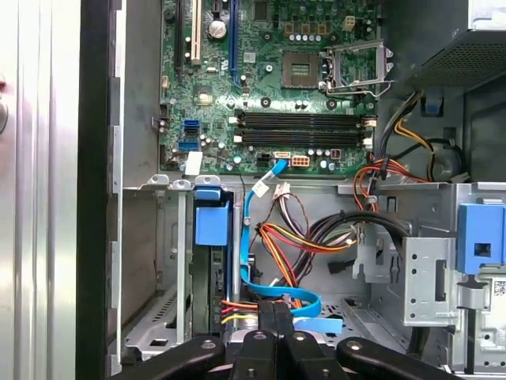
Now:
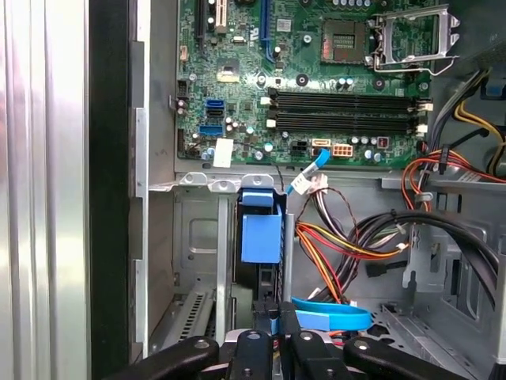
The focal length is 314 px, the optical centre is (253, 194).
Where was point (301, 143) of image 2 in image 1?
[265, 155]
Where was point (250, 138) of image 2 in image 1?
[222, 152]
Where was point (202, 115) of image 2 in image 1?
[181, 133]
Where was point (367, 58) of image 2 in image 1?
[320, 83]
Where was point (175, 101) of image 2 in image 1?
[157, 122]
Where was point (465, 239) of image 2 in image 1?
[396, 232]
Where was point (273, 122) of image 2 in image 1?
[240, 137]
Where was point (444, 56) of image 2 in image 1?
[383, 81]
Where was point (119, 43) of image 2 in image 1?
[101, 79]
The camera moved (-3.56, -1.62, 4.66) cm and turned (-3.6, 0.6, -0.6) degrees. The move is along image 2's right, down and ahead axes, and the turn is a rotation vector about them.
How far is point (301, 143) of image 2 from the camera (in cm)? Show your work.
Match in image 1: (265, 155)
Lens distortion: small
Without the rotation = (265, 155) rotated by (3.6, -0.6, 0.6) degrees = (262, 135)
Shift in x = 262 - 301 = -39 px
Pixels from centre = 262 - 253 = 9 px
Depth = (focal length * move right - pixels from centre * move ahead) / shift = (314 * (-3.56) - 9 * 4.66) / (-39) = (-1117.84 - 41.94) / (-39) = -1159.78 / (-39) = 29.7 cm
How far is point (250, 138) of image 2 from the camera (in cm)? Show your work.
Match in image 1: (222, 152)
Lens distortion: small
Without the rotation = (222, 152) rotated by (3.6, -0.6, 0.6) degrees = (219, 131)
Shift in x = 219 - 250 = -31 px
Pixels from centre = 219 - 253 = -34 px
Depth = (focal length * move right - pixels from centre * move ahead) / shift = (314 * (-3.56) - (-34) * 4.66) / (-31) = (-1117.84 - (-158.44)) / (-31) = -959.4 / (-31) = 30.9 cm
